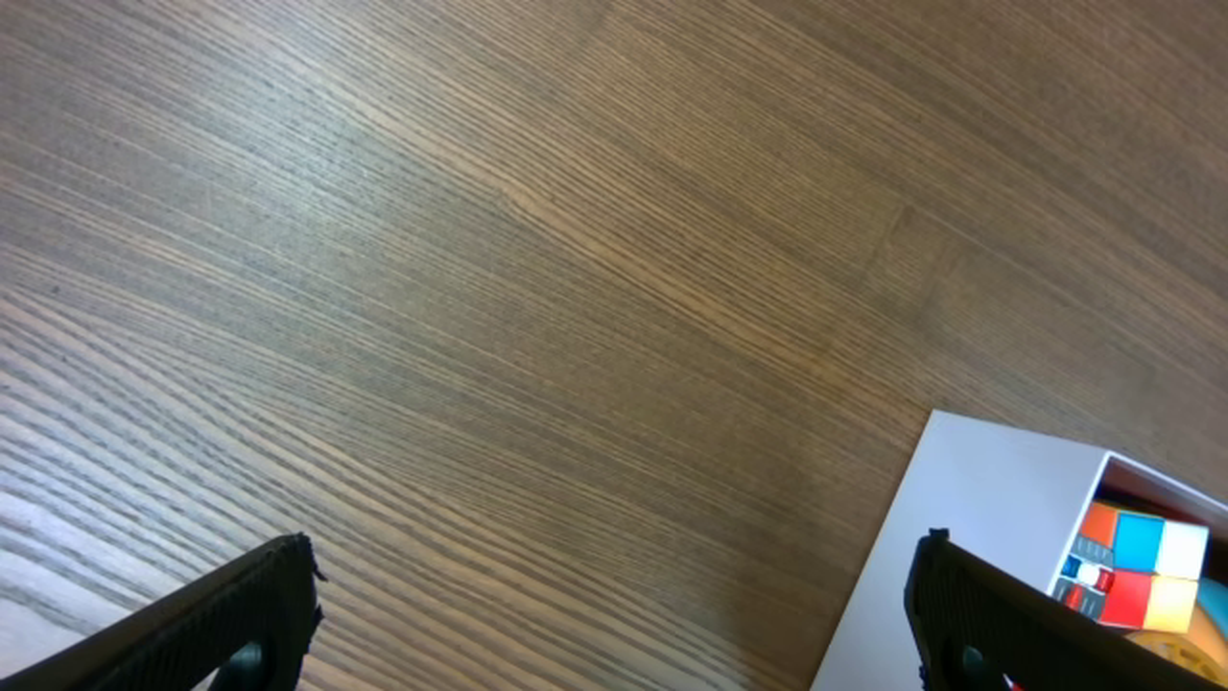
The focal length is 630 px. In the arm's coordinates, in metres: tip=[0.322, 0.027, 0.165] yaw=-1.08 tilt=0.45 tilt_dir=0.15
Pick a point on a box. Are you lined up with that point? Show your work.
Box: at (1000, 482)
Spot straight below the gripper: (546, 411)
Gap right in the picture ~ 0.176 m
Gap up in the picture ~ -0.024 m
Picture right, in the arm's axes = (cos(yaw), sin(yaw)) = (cos(-1.08), sin(-1.08)) = (0.471, -0.882)
Picture up, in the arm's axes = (-sin(yaw), cos(yaw)) = (0.882, 0.471)
Move = gap right * picture right + gap up * picture up = 0.176 * (0.471, -0.882) + (-0.024) * (0.882, 0.471) = (0.062, -0.167) m
New position = tip + move = (0.322, 0.027) + (0.062, -0.167) = (0.384, -0.140) m
Distance to move = sqrt(0.062**2 + (-0.167)**2) = 0.178 m
Lined up (within 0.02 m)? 0.178 >= 0.02, so no
